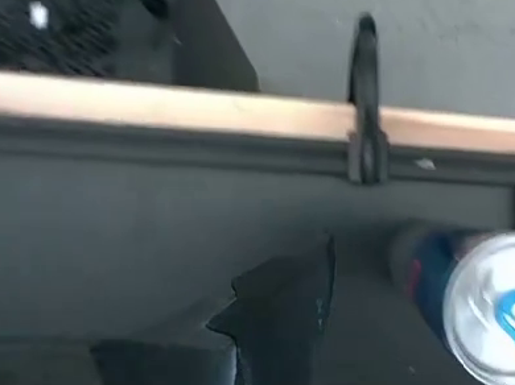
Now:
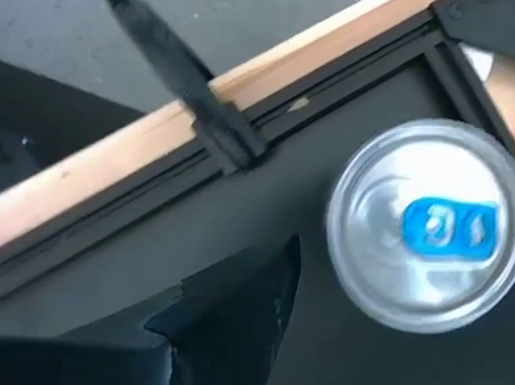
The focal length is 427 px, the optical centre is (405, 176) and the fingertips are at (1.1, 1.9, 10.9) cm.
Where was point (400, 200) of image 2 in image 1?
[505, 280]
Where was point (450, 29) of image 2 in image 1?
out of view
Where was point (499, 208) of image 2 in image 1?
out of view
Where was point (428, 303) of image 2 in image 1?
[483, 363]
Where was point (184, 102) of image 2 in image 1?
[361, 114]
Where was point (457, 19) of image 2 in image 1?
out of view
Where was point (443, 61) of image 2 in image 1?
out of view
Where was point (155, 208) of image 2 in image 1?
[280, 168]
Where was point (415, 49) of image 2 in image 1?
out of view
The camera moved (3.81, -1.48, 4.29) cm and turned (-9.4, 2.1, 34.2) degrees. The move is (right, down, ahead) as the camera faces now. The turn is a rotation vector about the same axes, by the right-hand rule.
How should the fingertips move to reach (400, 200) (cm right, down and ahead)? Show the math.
Match in image 1: (505, 280)
Lens distortion: small
Corrected for the turn = (505, 280) rotated by (9.4, -2.1, -34.2) degrees = (508, 144)
Shift in x = 508 - 400 = 108 px
Pixels from centre = 508 - 405 = 103 px
Depth = (focal length * move right - pixels from centre * move ahead) / shift = (427 * 3.81 - 103 * 4.29) / 108 = (1626.87 - 441.87) / 108 = 1185 / 108 = 11.0 cm
Right of the camera = (x - centre x) * depth / focal length = (400 - 405) * 11.0 / 427 = -0.1 cm
Down from the camera = (y - centre y) * depth / focal length = (200 - 176) * 11.0 / 427 = 0.6 cm
Offset = (right, down, depth) - fingertips = (-0.1, 0.6, 11.0) - (1.1, 1.9, 10.9) = (-1.2, -1.3, 0.1) cm
Would closing now pinch that exact spot? maybe
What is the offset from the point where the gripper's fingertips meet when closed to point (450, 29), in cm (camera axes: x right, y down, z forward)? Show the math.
Match in image 1: out of view, so can't triangulate
Depth ≈ 21.9 cm
Right of the camera = (x - centre x) * depth / focal length = (450 - 405) * 21.9 / 427 = 2.3 cm
Down from the camera = (y - centre y) * depth / focal length = (29 - 176) * 21.9 / 427 = -7.5 cm
Offset = (right, down, depth) - fingertips = (2.3, -7.5, 21.9) - (1.1, 1.9, 10.9) = (1.2, -9.4, 11.0) cm
Would closing now pinch that exact spot? no
